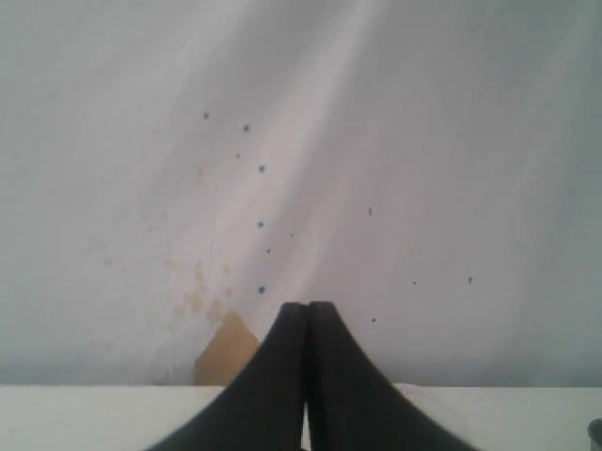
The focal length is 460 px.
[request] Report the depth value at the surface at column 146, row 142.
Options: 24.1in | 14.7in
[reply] 24.1in
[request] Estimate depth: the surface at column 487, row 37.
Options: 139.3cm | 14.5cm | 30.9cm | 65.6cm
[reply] 65.6cm
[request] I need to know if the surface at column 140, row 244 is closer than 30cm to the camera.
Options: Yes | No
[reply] No
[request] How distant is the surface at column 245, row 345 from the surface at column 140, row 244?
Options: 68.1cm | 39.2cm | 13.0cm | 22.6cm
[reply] 22.6cm
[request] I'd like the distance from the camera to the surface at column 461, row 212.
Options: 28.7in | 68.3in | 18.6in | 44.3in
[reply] 28.7in
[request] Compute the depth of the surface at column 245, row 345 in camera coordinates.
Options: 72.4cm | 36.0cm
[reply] 72.4cm
